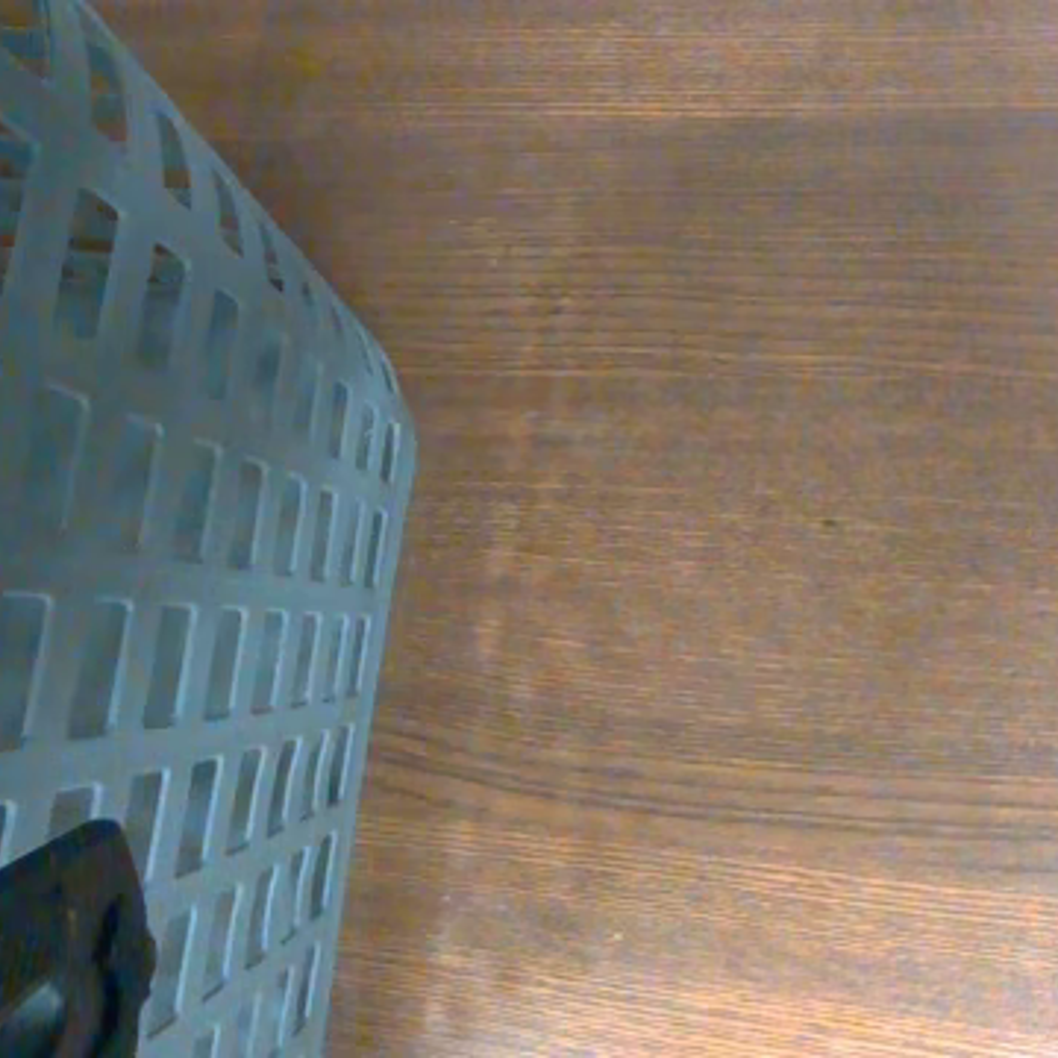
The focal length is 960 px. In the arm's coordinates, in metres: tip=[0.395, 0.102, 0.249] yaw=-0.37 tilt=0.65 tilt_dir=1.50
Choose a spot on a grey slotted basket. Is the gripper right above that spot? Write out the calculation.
Grey slotted basket: pixel (57, 642)
Where the gripper would land: (767, 737)
Error right in the picture ≈ -0.115 m
Error up in the picture ≈ 0.025 m
Picture right, in the arm's axes = (cos(yaw), sin(yaw)) = (cos(-0.37), sin(-0.37)) = (0.932, -0.362)
Picture up, in the arm's axes = (-sin(yaw), cos(yaw)) = (0.362, 0.932)
Move = error right × picture right + error up × picture up = -0.115 × (0.932, -0.362) + 0.025 × (0.362, 0.932) = (-0.098, 0.065) m
Goal = tip + move = (0.395, 0.102) + (-0.098, 0.065) = (0.297, 0.167) m
Distance to move = √((-0.098)² + 0.065²) = 0.118 m
Lined up (within 0.02 m)? 0.118 ≥ 0.02, so no
